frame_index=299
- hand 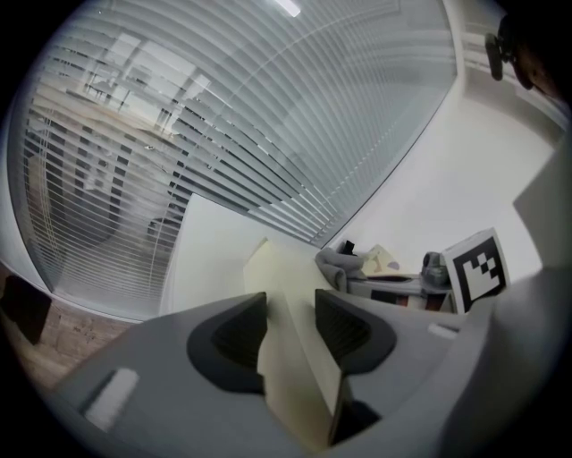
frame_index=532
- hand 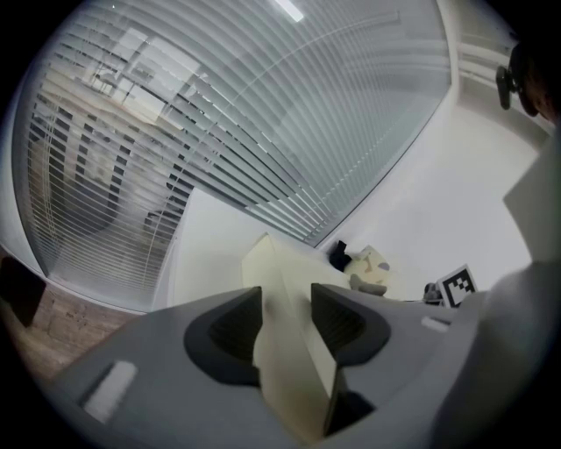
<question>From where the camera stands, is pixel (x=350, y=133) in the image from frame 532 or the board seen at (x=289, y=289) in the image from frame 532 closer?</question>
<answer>board seen at (x=289, y=289) in the image from frame 532</answer>
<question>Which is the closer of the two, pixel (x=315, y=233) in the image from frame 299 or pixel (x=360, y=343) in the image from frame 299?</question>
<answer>pixel (x=360, y=343) in the image from frame 299</answer>
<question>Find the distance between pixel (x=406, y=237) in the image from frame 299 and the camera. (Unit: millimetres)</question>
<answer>527</answer>
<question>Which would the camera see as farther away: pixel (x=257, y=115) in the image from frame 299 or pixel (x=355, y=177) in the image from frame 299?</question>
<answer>pixel (x=355, y=177) in the image from frame 299</answer>
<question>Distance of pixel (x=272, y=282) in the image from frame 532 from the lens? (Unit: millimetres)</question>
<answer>108</answer>
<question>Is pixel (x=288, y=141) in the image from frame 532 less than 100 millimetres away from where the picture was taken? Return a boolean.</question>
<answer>False</answer>
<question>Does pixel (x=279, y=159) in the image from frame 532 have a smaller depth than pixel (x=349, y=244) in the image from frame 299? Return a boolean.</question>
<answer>True</answer>
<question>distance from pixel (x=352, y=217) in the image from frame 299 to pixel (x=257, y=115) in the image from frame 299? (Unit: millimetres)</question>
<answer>477</answer>
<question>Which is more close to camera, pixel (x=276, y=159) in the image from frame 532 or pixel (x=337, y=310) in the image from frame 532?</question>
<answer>pixel (x=337, y=310) in the image from frame 532</answer>
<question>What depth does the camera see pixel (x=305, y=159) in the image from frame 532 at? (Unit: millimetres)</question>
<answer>319</answer>
